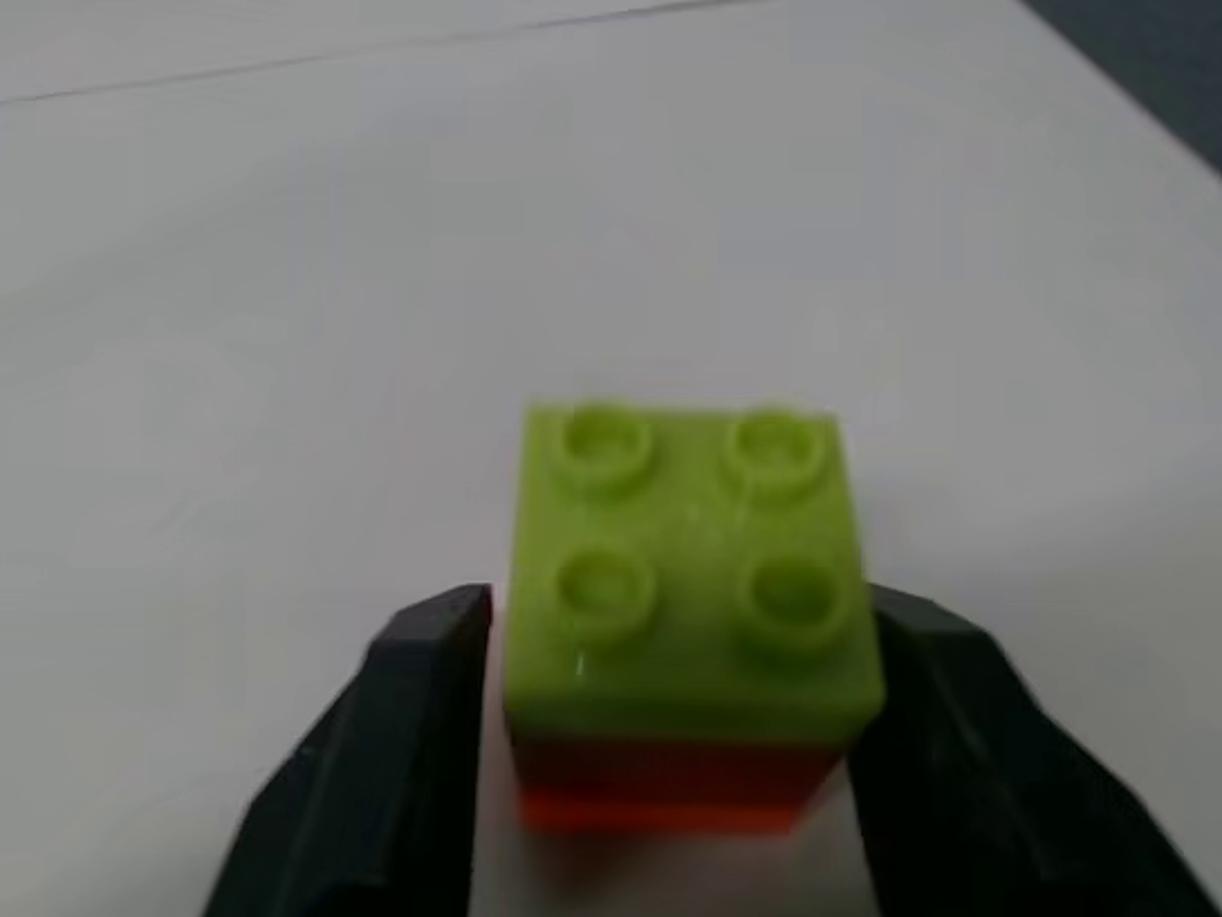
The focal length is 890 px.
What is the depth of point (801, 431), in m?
0.085
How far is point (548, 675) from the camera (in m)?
0.075
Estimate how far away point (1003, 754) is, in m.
0.064
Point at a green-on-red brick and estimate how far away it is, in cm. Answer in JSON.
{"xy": [684, 557], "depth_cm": 7.9}
